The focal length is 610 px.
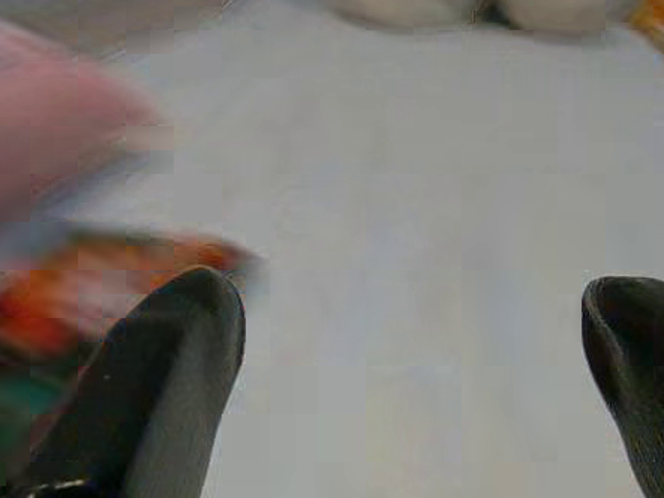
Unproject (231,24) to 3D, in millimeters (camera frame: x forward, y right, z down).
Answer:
(953, -157, -350)

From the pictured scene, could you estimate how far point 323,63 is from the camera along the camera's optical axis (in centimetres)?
80.9

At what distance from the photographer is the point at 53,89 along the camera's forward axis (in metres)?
0.418

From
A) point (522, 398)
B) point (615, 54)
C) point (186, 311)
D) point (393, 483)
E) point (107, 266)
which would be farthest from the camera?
point (615, 54)

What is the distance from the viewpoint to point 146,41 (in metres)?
0.859

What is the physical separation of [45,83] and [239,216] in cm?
15.5

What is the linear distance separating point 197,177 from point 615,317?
444mm

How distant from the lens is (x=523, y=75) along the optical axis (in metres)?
0.791

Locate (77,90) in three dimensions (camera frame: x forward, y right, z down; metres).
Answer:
(0.437, -0.180, -0.112)

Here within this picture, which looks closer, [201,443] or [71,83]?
[201,443]

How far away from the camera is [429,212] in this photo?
1.542 ft

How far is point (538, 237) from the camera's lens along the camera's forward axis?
446mm

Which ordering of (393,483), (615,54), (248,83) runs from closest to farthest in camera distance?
(393,483)
(248,83)
(615,54)

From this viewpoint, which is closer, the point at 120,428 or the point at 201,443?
the point at 120,428

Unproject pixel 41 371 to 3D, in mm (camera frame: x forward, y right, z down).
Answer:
(302, -140, 59)

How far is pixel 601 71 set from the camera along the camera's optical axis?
0.816 meters

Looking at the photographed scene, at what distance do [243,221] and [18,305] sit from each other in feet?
0.510

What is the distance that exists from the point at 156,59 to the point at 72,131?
1.336ft

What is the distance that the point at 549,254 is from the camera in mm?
426

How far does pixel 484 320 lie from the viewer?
1.184 ft

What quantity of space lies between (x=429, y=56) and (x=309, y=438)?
0.675 metres

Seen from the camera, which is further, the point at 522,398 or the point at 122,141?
the point at 122,141

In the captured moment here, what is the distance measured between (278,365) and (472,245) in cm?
18.1
